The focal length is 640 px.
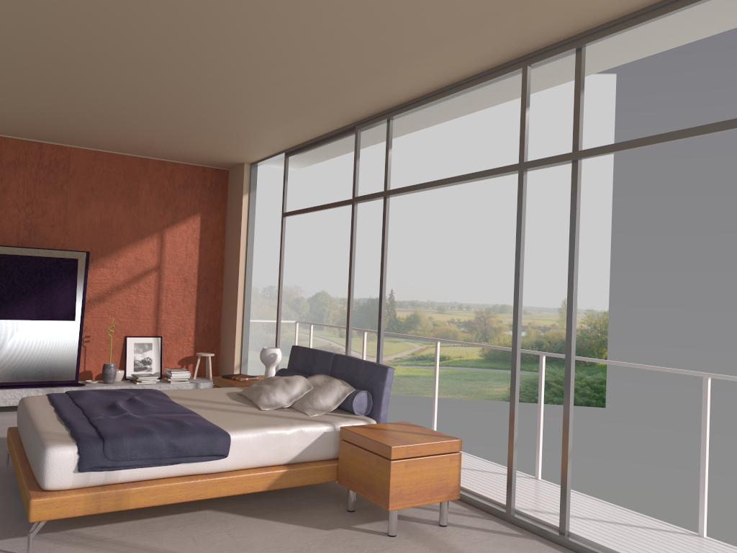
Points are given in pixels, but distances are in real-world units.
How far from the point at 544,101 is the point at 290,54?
22.1m

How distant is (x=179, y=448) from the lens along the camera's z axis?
3.85 metres

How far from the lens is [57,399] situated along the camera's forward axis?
4807 millimetres

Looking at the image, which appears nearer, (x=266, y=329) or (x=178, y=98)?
(x=178, y=98)

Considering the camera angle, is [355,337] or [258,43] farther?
[355,337]

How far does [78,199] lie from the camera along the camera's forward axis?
25.9ft

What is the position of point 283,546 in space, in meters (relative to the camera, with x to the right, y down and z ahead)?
(-0.49, 1.56, 3.70)

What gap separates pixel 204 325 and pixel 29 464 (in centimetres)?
471

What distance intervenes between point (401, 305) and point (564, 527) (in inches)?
833

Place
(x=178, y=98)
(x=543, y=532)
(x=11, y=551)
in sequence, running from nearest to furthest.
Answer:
(x=11, y=551) < (x=543, y=532) < (x=178, y=98)

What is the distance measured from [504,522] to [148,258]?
587 centimetres

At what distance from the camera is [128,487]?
3.69 meters

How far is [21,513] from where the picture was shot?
13.2 feet

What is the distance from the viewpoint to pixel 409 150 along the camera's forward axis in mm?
25240

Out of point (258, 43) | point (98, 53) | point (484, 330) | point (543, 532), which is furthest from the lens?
point (484, 330)

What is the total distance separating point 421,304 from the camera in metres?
25.0

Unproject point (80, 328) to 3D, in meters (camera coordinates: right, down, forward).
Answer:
(-3.38, 0.61, 7.49)

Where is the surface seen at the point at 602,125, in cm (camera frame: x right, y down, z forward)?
(892, -576, 2437)

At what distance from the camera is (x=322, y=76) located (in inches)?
195

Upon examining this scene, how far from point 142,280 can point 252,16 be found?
17.0 feet

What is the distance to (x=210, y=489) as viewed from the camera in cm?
394

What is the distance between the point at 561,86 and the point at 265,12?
2298cm
